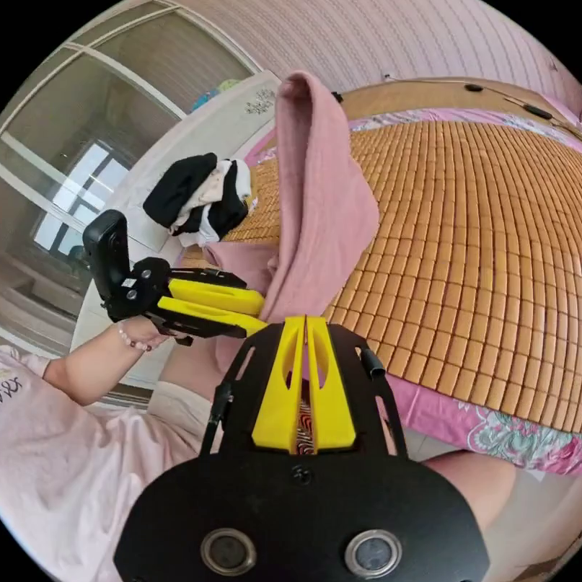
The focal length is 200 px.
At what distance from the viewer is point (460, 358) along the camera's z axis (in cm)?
20.5

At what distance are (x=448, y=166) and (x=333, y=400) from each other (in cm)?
60.8

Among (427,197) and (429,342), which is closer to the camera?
(429,342)

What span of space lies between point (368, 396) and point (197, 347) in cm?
51.5

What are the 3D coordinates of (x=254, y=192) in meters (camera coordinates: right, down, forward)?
(-0.160, -0.427, 0.823)

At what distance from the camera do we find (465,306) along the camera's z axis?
9.07 inches

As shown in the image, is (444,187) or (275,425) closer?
(275,425)

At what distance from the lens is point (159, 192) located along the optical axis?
663 millimetres

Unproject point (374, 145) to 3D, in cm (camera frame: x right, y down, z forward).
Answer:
(27.5, -51.4, 57.2)

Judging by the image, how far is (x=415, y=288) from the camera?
291 mm

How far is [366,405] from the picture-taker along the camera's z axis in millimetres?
62

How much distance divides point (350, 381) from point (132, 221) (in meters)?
1.42

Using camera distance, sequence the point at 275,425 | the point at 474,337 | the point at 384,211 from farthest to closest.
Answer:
1. the point at 384,211
2. the point at 474,337
3. the point at 275,425

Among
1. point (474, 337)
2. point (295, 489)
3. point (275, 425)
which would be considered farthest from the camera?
point (474, 337)

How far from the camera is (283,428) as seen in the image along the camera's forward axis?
0.186ft

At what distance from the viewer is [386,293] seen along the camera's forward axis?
1.032 ft

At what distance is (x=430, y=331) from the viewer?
9.66 inches

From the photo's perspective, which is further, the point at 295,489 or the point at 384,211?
the point at 384,211

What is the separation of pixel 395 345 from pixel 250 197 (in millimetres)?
747

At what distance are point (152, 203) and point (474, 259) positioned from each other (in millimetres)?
992

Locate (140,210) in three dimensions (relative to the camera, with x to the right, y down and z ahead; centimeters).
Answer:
(-90.7, -50.8, 99.8)

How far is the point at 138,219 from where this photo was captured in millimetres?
1003

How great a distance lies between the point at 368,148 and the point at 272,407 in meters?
0.79
